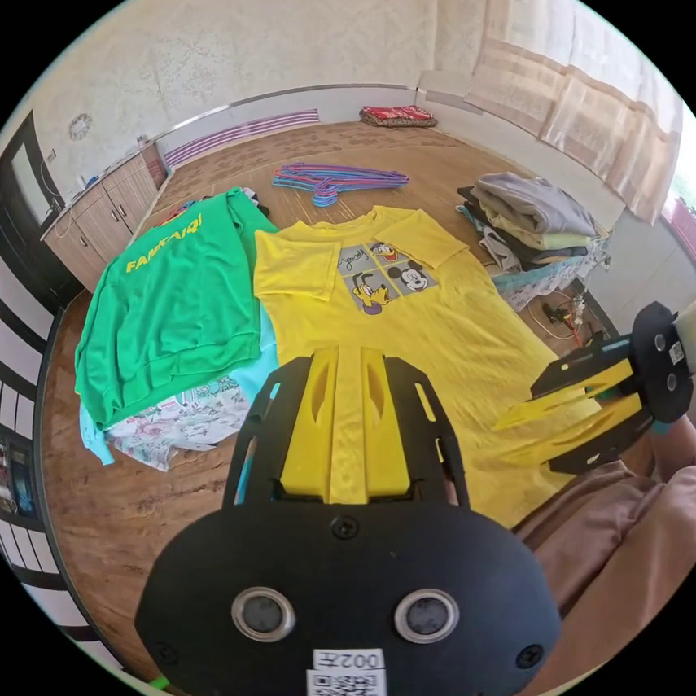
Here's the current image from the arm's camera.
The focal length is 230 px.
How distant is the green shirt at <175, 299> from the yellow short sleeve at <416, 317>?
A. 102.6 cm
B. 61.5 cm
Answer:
B
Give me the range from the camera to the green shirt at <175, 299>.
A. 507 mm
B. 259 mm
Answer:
A
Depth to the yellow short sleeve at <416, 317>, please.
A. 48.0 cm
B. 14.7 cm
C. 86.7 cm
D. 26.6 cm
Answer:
A
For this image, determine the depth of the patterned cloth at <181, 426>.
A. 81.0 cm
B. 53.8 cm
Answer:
B
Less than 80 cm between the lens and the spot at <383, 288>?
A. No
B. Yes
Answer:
B
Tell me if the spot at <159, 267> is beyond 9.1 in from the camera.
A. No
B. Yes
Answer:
B
